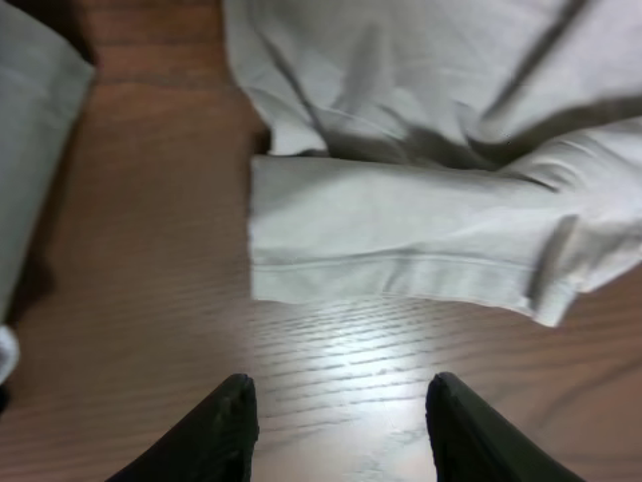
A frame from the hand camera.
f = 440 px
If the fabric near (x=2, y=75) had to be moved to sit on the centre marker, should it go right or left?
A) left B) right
B) right

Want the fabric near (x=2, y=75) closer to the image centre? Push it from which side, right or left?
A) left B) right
A) left

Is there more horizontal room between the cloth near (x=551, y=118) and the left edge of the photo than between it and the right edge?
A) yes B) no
A) yes

